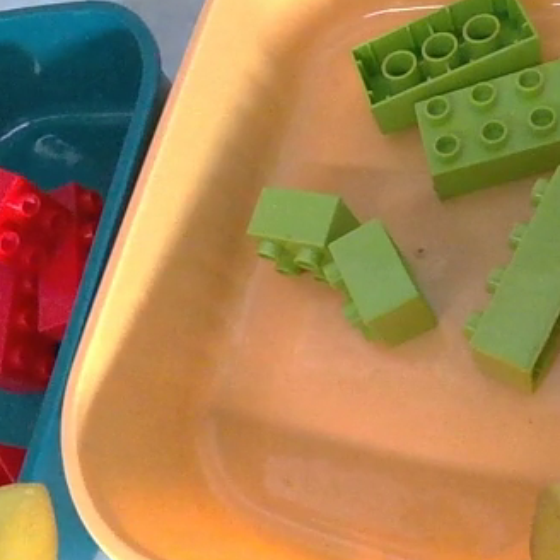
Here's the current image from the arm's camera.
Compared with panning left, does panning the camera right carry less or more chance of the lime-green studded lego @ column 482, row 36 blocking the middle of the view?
More
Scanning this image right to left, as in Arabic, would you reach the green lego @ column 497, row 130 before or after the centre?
Before
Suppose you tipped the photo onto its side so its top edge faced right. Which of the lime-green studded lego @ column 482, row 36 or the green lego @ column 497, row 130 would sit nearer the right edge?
The lime-green studded lego
